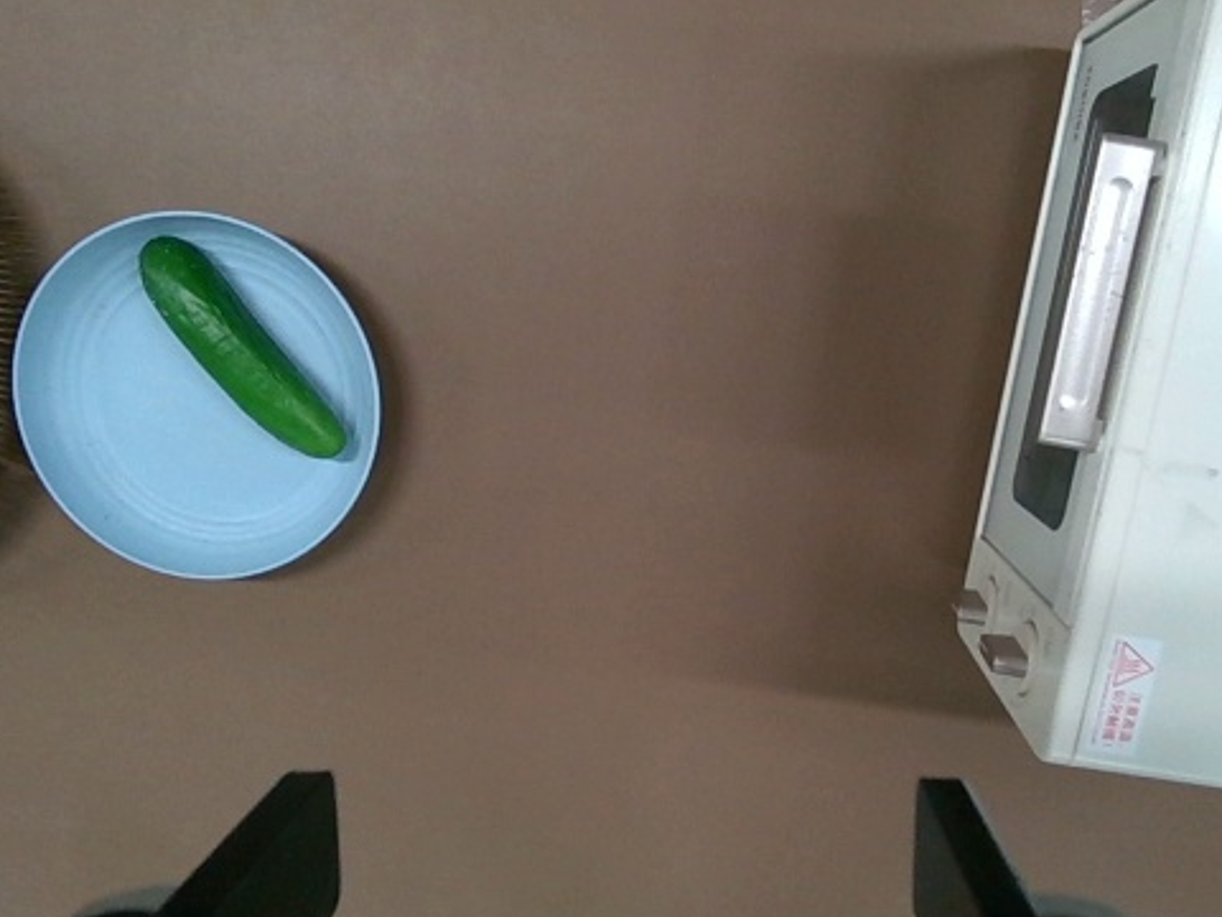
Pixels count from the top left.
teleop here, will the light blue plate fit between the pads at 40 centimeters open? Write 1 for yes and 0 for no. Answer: 1
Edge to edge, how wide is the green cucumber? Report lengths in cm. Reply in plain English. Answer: For the green cucumber, the width is 3.9 centimeters.
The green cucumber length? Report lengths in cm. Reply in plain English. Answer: The longest side of the green cucumber is approximately 15.9 centimeters.
